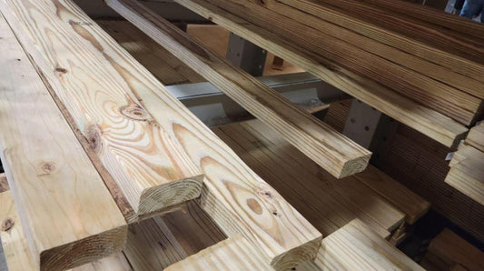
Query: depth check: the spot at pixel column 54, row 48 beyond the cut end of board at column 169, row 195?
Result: Yes
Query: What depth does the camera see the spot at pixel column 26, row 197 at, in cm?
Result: Roughly 74 centimeters.
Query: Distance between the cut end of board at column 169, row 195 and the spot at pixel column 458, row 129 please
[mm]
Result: Just about 413 millimeters.
